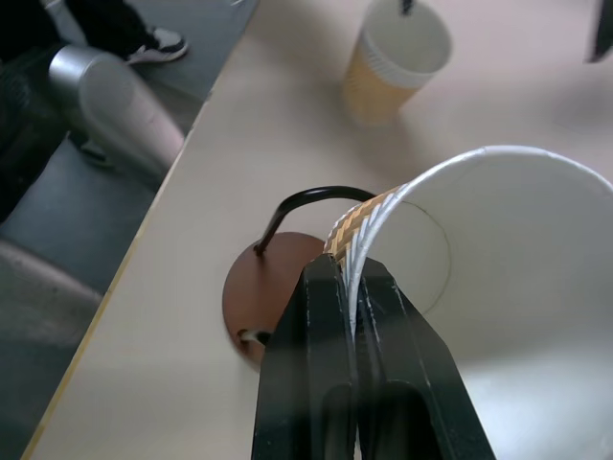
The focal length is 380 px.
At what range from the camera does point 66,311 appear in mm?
433

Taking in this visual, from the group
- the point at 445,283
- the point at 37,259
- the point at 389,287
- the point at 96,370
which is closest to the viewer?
the point at 389,287

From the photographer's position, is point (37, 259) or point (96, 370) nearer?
point (96, 370)

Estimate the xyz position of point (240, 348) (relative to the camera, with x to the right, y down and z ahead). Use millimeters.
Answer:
(-43, 84, 270)

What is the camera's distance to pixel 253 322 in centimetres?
27.5

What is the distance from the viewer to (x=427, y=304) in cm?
15.1

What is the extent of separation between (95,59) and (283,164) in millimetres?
211

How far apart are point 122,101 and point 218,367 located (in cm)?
29.9

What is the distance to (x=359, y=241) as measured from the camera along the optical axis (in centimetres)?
7.9

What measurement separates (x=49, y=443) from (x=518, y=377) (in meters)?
0.272

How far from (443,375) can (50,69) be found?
0.426 metres

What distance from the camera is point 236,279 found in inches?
11.06

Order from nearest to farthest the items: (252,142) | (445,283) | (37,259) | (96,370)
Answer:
(445,283)
(96,370)
(252,142)
(37,259)

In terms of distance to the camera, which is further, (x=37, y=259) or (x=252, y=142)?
(x=37, y=259)

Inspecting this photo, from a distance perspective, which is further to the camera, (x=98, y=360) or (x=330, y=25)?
(x=330, y=25)

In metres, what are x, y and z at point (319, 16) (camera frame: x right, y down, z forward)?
(0.018, -0.213, 0.374)

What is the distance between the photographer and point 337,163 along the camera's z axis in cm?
33.2

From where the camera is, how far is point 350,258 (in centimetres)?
7.9

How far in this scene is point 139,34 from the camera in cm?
105.0

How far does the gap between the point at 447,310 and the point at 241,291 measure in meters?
0.168

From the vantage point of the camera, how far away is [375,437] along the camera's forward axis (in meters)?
0.063

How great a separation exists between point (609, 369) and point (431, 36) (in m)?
0.262

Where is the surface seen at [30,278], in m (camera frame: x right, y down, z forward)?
(-0.287, 0.050, 0.396)
